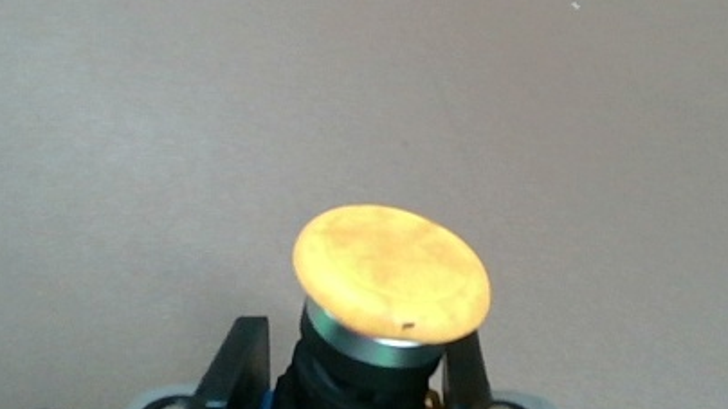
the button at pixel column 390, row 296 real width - 3.7 centimetres
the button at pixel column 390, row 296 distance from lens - 12.0 centimetres
